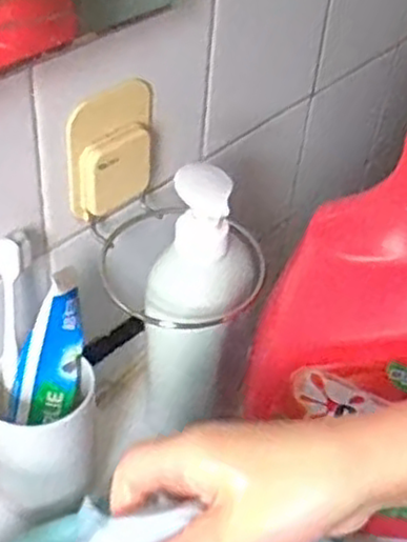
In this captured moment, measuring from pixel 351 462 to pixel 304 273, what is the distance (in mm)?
137

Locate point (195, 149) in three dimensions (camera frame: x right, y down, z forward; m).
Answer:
(-0.007, -0.095, 0.583)

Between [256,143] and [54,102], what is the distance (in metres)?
0.255

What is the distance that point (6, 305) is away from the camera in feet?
1.618

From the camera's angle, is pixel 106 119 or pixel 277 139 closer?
pixel 106 119

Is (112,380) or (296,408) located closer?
(296,408)

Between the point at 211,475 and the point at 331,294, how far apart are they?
128 millimetres

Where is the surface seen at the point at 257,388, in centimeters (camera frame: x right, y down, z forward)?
(3.4, 7.3, 48.2)

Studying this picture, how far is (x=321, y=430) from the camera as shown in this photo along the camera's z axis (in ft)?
1.063

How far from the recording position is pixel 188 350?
55.2cm

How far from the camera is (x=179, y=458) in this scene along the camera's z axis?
341 millimetres

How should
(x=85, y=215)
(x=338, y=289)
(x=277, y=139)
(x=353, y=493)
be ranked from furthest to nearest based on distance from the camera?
(x=277, y=139), (x=85, y=215), (x=338, y=289), (x=353, y=493)

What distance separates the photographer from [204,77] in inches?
21.58

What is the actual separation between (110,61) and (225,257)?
16.7cm

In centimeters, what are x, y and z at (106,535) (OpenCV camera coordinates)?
(-4.3, 11.5, 34.8)

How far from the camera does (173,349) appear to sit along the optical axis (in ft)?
1.821

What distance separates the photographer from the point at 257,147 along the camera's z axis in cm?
74.8

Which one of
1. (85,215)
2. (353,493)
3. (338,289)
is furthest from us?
(85,215)

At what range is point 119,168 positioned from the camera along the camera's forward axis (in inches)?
20.05

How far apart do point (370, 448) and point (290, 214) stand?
1.666 ft

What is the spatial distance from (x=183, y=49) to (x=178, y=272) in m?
0.161

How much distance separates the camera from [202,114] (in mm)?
566

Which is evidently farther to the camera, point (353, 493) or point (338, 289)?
point (338, 289)
